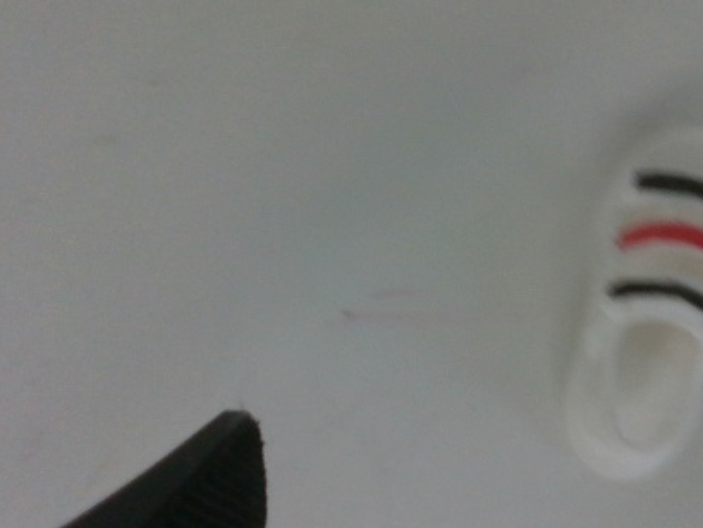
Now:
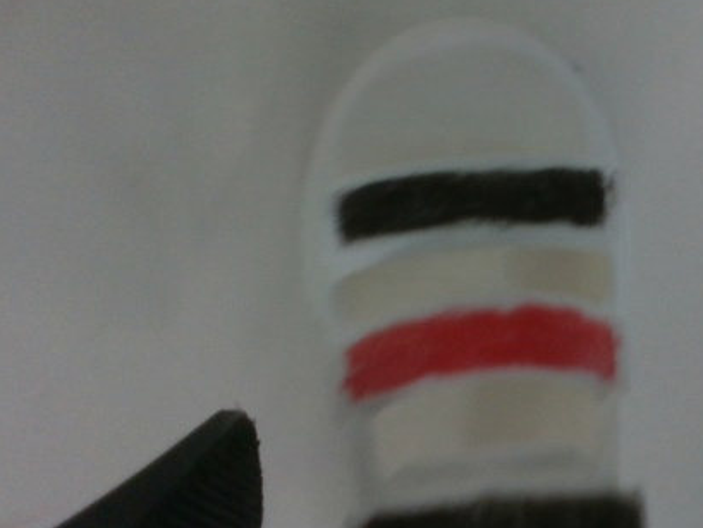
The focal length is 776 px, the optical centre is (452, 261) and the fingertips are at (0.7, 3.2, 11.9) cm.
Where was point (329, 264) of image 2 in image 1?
[623, 197]
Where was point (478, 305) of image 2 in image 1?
[688, 224]
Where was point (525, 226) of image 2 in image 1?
out of view
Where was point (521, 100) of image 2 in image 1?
out of view
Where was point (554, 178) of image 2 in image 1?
out of view
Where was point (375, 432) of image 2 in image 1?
[625, 264]
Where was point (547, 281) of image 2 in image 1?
out of view
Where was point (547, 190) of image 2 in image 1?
out of view
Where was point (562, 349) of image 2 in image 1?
out of view
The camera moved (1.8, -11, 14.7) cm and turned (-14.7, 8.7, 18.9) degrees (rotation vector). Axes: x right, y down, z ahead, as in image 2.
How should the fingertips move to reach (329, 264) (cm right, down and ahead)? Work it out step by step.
In image 1: (623, 197)
Lens distortion: small
Corrected for the turn = (623, 197) rotated by (14.7, -8.7, -18.9) degrees = (446, -42)
Disparity in y = -42 - 264 = -306 px
Pixels from centre = -42 - 261 = -303 px
Depth = (focal length × move down - pixels from centre × move ahead) / disparity = (776 × (-11) - (-303) × 14.7) / (-306) = (-8536 - (-4454.1)) / (-306) = -4081.9 / (-306) = 13.3 cm
Right of the camera = (x - centre x) × depth / focal length = (329 - 452) × 13.3 / 776 = -2.1 cm
Down from the camera = (y - centre y) × depth / focal length = (264 - 261) × 13.3 / 776 = 0.1 cm
From the fingertips = (right, down, depth) - fingertips = (-2.1, 0.1, 13.3) - (0.7, 3.2, 11.9) = (-2.8, -3.1, 1.4) cm
Between the fingers? no
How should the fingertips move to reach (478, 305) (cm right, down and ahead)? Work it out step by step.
In image 1: (688, 224)
Lens distortion: small
Corrected for the turn = (688, 224) rotated by (14.7, -8.7, -18.9) degrees = (517, -33)
Disparity in y = -33 - 305 = -338 px
Pixels from centre = -33 - 261 = -294 px
Depth = (focal length × move down - pixels from centre × move ahead) / disparity = (776 × (-11) - (-294) × 14.7) / (-338) = (-8536 - (-4321.8)) / (-338) = -4214.2 / (-338) = 12.5 cm
Right of the camera = (x - centre x) × depth / focal length = (478 - 452) × 12.5 / 776 = 0.4 cm
Down from the camera = (y - centre y) × depth / focal length = (305 - 261) × 12.5 / 776 = 0.7 cm
From the fingertips = (right, down, depth) - fingertips = (0.4, 0.7, 12.5) - (0.7, 3.2, 11.9) = (-0.3, -2.5, 0.6) cm
Between the fingers? no
